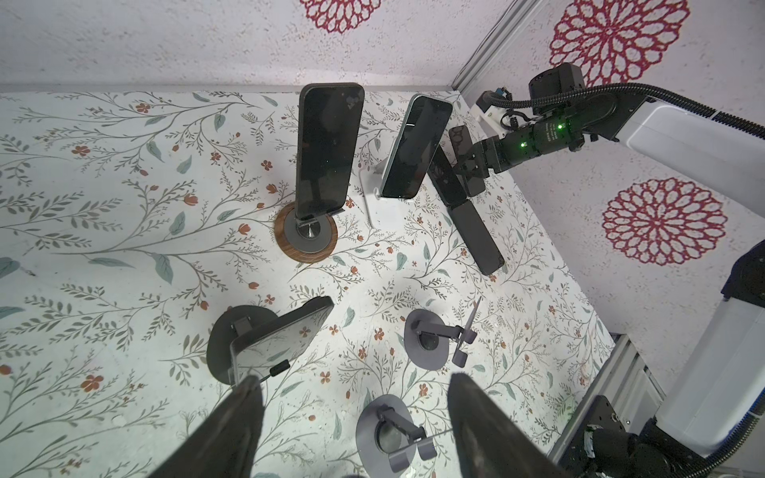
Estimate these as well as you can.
Q: Estimate the straight-line distance from the gripper tips to the dark round phone stand at (306, 243). In cm, please. Answer in JSON.
A: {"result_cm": 30.1}
Q: how far ahead of the gripper tips is the white stand at (386, 210) along its axis
In cm, please. Answer in JSON.
A: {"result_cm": 38.0}
Q: Is the gripper more to the left than the white stand at (386, 210) is? Answer in JSON.
A: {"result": true}
